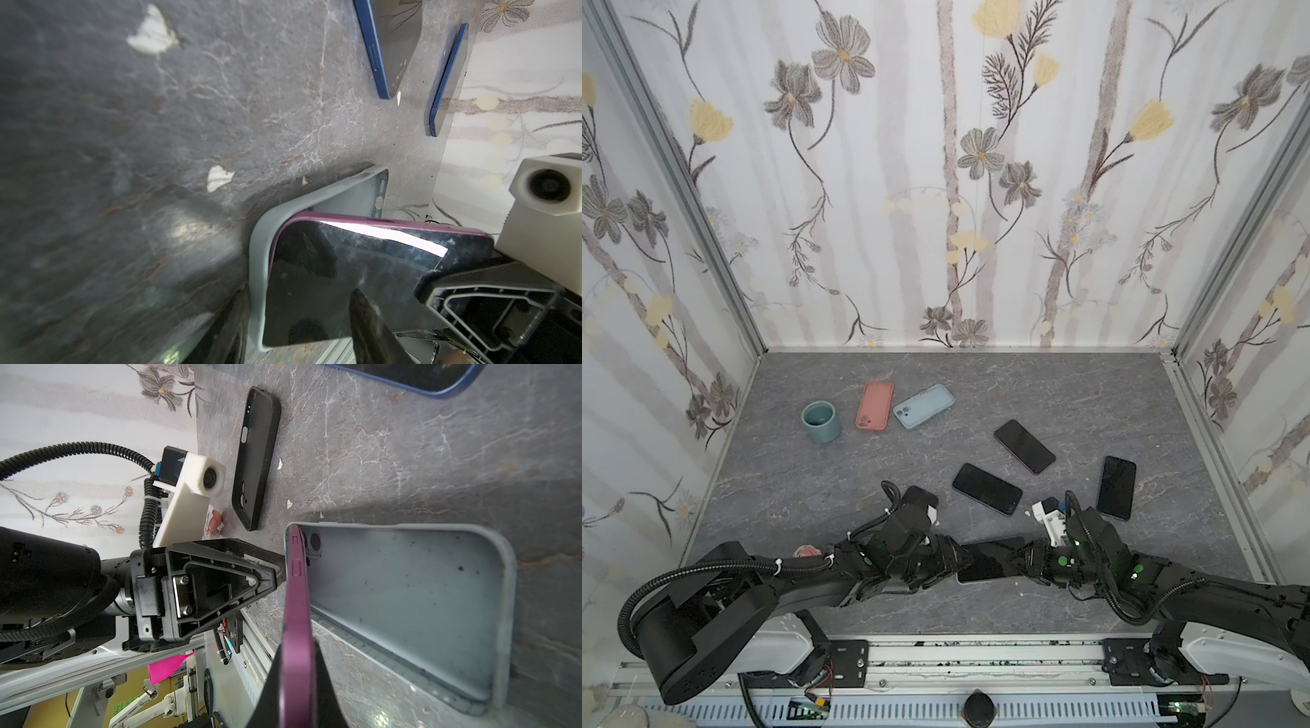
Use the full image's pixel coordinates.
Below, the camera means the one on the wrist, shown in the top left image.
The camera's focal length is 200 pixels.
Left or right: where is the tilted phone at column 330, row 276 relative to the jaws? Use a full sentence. With respect to the fingers, the tilted phone at column 330, row 276 is located on the right.
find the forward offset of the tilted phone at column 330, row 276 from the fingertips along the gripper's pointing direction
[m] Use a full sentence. Looking down the gripper's axis, the fingertips are behind the tilted phone at column 330, row 276 by 0.008 m.
